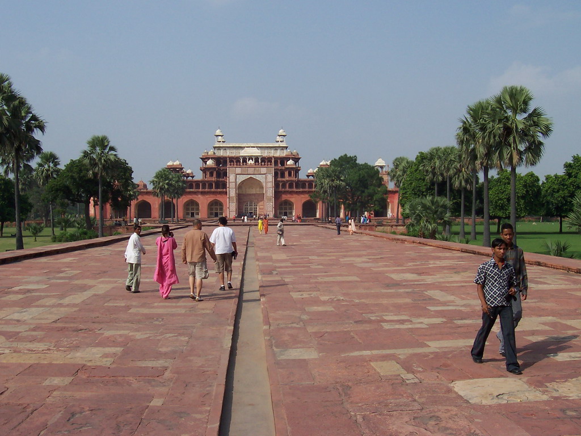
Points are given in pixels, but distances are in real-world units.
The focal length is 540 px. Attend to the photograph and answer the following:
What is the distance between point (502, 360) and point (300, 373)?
6.42 ft

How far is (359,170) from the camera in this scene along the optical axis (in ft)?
198

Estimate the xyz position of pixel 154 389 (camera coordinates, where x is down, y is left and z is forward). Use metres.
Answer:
(1.40, 1.11, 4.39)

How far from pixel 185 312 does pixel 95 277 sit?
4395 millimetres

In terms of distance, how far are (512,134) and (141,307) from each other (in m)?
17.0

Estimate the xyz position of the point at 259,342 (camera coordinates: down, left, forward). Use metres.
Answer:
(1.50, 0.37, 6.51)

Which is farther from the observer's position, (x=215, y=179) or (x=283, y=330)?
(x=215, y=179)

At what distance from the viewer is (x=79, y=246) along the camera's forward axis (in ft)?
62.2

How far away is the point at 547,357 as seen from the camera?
5180mm

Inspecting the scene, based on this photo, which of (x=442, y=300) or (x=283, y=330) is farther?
(x=442, y=300)

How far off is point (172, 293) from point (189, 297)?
0.52m

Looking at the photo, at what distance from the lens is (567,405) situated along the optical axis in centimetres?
392

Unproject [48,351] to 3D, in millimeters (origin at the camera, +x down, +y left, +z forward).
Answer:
(1361, 2465, 5473)

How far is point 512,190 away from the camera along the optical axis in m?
20.6

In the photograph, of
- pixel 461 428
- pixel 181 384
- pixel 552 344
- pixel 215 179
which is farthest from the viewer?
pixel 215 179

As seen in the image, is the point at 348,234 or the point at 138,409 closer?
the point at 138,409

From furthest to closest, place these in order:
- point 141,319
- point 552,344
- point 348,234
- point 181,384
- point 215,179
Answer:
point 215,179 → point 348,234 → point 141,319 → point 552,344 → point 181,384

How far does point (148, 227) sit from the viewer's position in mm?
48969

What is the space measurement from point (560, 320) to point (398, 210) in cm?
5398

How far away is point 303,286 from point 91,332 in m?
4.51

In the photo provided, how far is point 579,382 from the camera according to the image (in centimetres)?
443

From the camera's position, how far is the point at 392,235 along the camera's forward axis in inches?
1042

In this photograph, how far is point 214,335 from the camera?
6.28 metres
